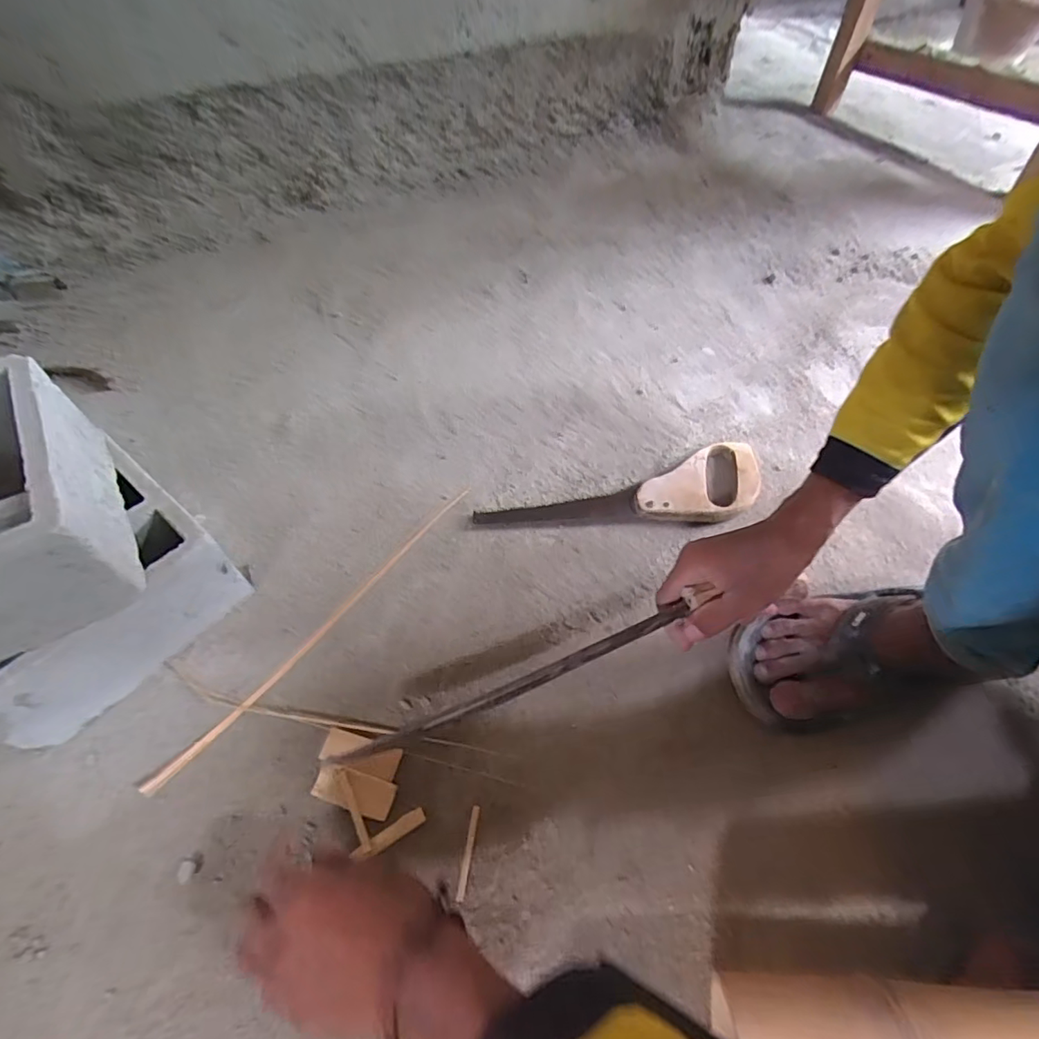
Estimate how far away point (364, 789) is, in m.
0.415
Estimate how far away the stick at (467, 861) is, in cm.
40.2
